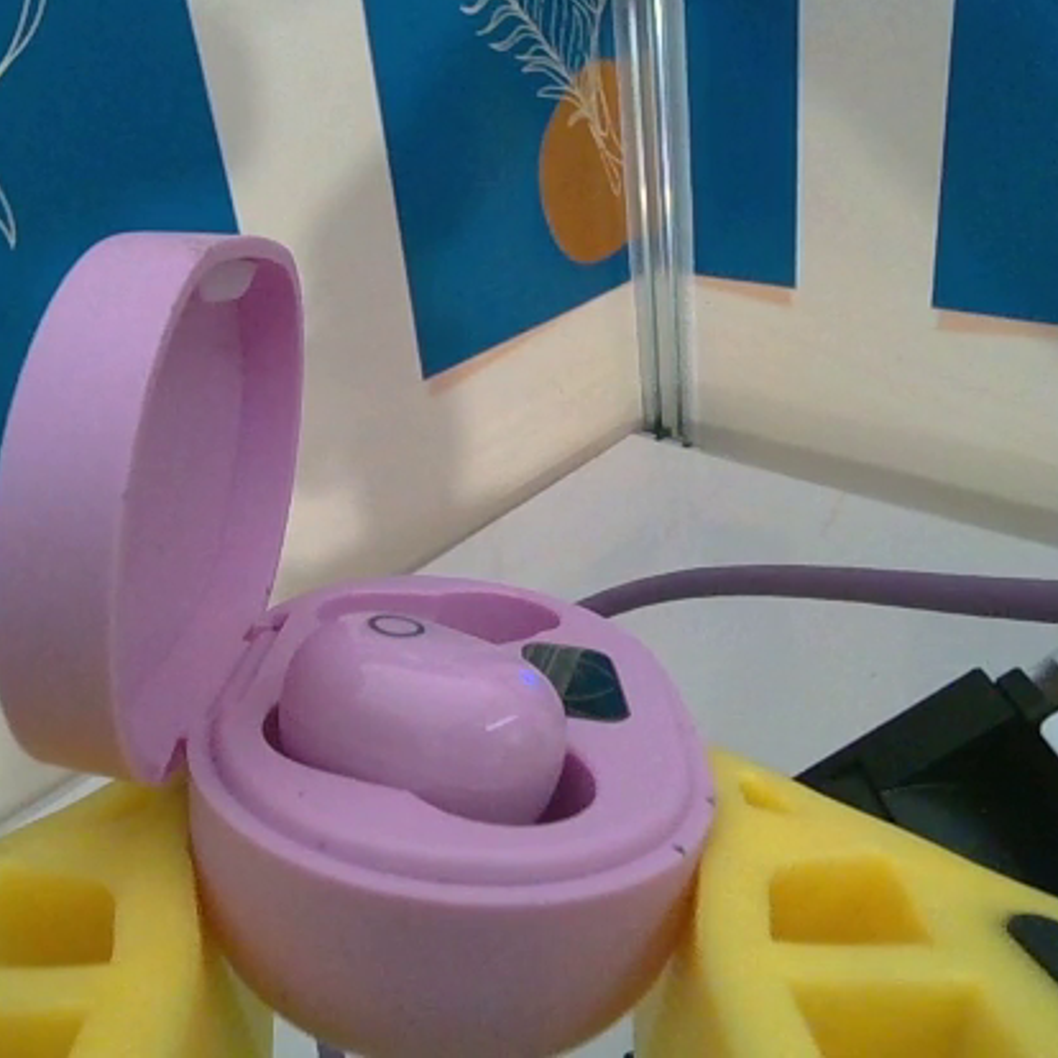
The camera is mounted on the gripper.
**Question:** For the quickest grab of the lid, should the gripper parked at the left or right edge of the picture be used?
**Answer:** left

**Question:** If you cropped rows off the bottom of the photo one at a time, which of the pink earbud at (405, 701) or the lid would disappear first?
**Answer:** the pink earbud

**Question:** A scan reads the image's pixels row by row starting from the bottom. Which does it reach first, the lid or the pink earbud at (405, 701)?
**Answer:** the pink earbud

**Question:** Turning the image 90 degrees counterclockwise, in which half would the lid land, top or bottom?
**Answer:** bottom

